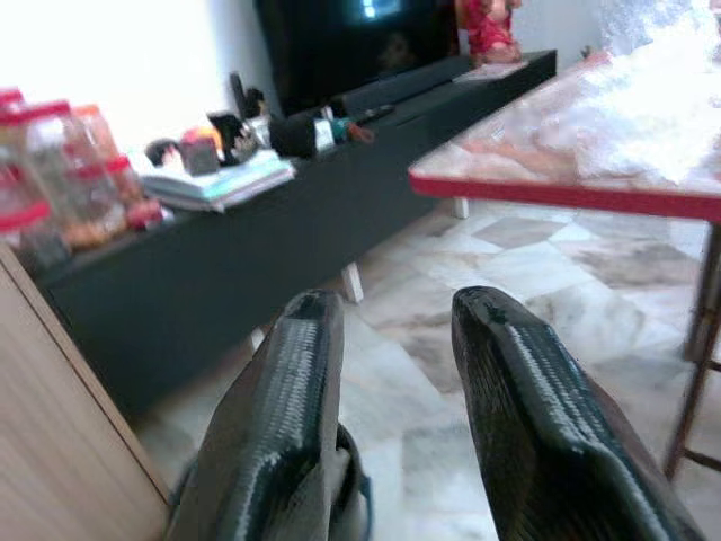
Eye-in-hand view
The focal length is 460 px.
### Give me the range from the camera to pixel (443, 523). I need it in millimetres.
862 mm

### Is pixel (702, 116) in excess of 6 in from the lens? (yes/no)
Yes

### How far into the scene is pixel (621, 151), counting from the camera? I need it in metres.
0.308 m

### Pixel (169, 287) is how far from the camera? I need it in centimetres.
93.2 cm

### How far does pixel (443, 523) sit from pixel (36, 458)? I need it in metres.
0.688 m

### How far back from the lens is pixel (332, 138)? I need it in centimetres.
123.4 cm

